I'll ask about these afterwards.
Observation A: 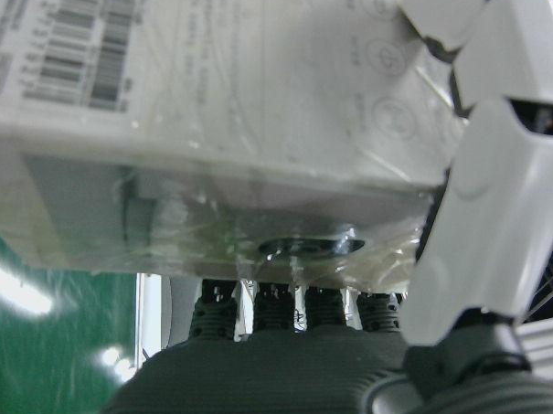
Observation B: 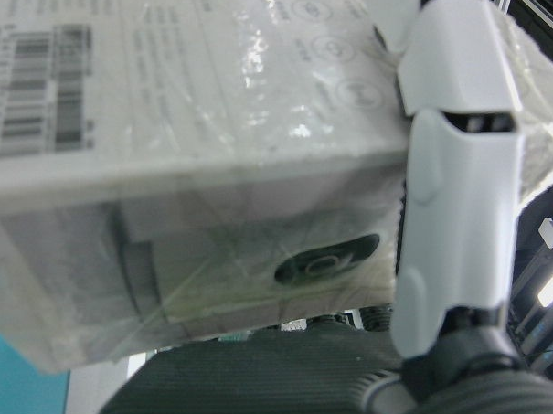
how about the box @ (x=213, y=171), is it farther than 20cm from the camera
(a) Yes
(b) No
b
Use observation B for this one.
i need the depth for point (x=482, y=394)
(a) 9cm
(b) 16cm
a
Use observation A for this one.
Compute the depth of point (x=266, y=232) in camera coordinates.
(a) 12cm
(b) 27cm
a
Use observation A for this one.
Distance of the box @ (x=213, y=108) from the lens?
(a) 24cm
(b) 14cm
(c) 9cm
c
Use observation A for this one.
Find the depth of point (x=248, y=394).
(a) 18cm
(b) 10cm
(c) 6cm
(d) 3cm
b
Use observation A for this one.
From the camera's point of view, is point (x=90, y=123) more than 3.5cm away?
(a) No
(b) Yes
b
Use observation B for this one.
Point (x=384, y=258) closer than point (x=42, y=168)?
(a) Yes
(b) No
b
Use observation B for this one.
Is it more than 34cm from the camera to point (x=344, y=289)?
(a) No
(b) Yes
a
